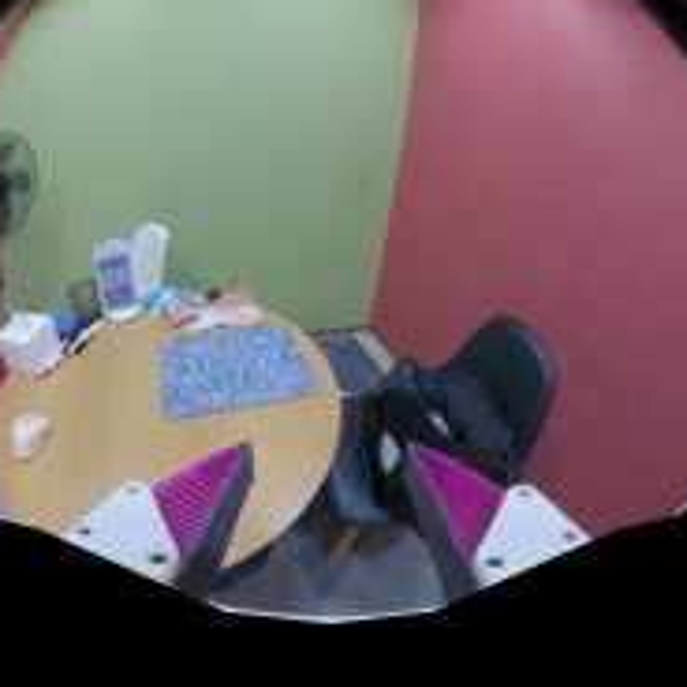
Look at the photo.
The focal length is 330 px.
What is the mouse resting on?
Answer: A round wooden table
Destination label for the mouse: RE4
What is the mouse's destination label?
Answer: RE4
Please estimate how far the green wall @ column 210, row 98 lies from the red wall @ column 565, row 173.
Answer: They're about 1474 mm apart.
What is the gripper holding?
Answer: Nothing
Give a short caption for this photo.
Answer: Open gripper facing a cluttered desk corner
